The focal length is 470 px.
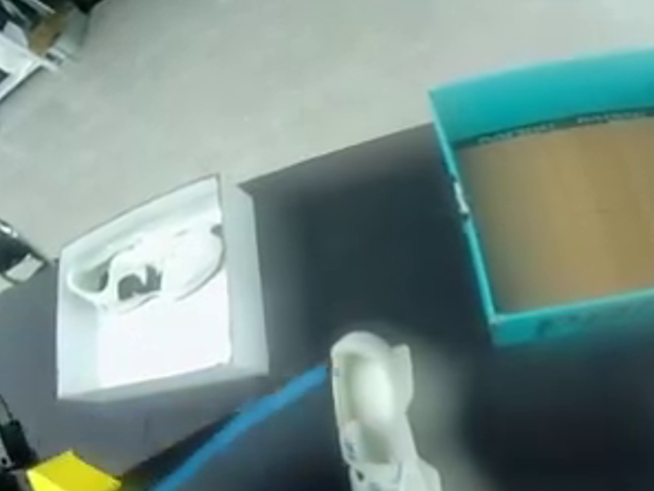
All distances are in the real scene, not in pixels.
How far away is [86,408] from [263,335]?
423 millimetres

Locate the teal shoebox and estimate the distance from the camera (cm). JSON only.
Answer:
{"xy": [611, 210], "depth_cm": 54.0}

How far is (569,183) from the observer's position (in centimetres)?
57.1

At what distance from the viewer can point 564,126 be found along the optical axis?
590 millimetres

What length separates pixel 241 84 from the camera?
2055 mm

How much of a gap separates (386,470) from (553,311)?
0.236 m

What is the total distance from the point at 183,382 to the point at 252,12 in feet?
7.053

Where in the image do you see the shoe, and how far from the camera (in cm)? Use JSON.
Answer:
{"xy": [384, 443], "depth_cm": 45.2}

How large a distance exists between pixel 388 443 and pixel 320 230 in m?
0.343

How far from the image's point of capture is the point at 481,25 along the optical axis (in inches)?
65.79

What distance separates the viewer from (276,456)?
0.607 m

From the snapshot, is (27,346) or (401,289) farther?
(27,346)

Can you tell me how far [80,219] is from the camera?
2.232 m

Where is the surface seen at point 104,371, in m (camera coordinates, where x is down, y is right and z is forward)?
(0.222, -0.414, 0.772)

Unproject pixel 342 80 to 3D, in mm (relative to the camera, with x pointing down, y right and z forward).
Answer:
(-685, 74, 1837)

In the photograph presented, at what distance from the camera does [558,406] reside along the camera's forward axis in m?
0.496

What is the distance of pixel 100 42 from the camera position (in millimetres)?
2779

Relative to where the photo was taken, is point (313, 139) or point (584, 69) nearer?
point (584, 69)

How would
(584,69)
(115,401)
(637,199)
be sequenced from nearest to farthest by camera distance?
(584,69) → (637,199) → (115,401)
